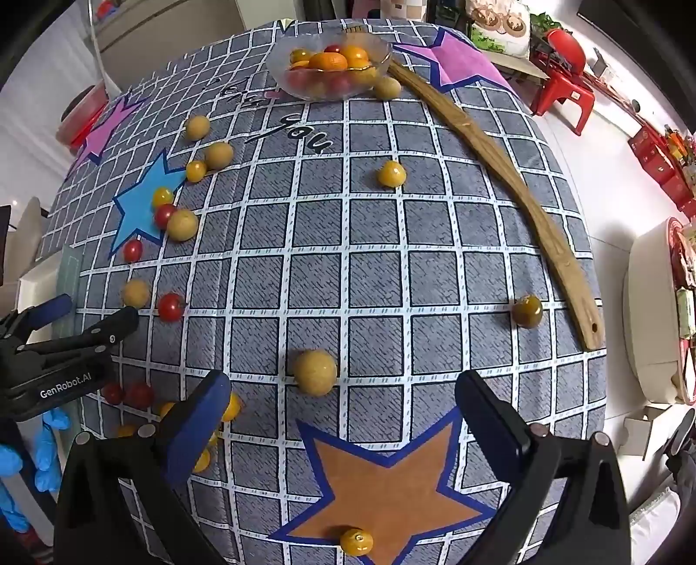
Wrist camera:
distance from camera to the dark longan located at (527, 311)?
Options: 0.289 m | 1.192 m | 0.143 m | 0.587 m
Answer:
0.143 m
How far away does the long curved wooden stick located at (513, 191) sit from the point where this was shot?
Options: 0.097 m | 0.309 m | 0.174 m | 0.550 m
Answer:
0.174 m
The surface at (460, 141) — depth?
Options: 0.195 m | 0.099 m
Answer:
0.195 m
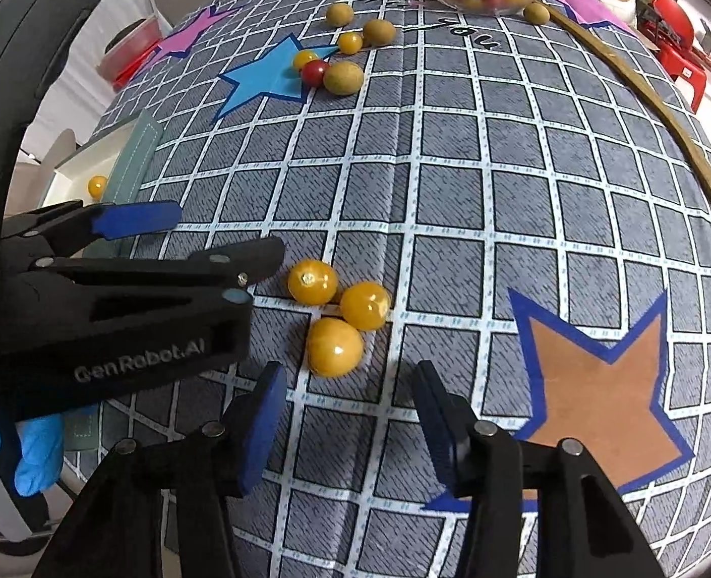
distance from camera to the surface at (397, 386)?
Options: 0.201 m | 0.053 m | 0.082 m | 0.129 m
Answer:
0.129 m
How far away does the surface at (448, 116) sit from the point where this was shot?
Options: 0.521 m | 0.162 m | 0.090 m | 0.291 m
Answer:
0.162 m
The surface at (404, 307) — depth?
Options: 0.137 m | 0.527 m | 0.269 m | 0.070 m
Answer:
0.137 m
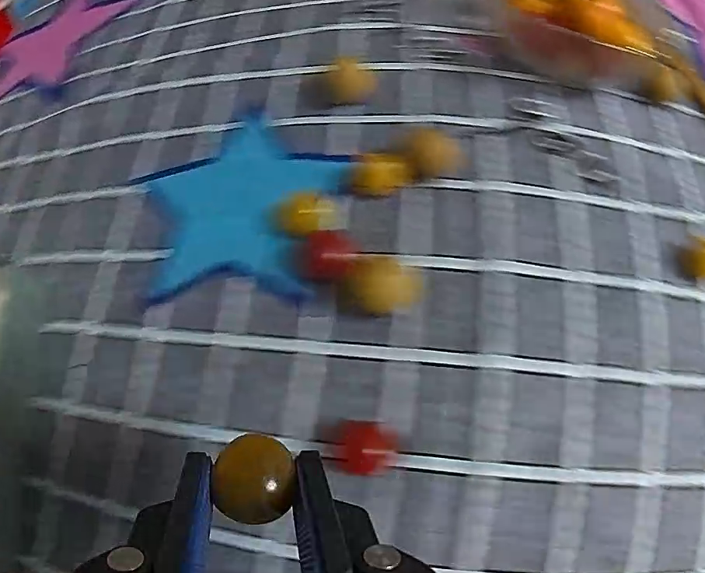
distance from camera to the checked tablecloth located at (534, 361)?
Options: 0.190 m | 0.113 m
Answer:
0.190 m
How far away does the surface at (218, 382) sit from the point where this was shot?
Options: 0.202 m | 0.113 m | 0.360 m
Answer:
0.202 m
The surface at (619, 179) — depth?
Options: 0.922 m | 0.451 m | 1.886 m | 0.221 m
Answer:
0.221 m
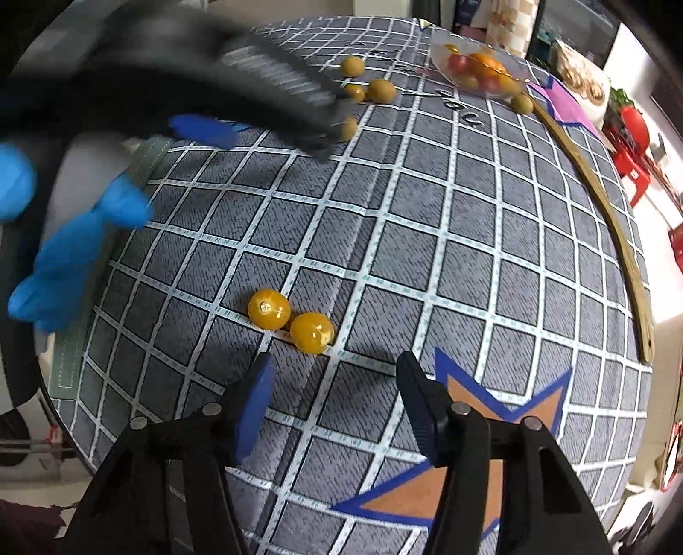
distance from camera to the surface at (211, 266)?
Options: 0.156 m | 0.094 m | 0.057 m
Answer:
0.156 m
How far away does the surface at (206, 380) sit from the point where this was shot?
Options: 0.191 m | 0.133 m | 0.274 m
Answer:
0.133 m
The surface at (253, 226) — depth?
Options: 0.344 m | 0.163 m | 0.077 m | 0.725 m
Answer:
0.163 m
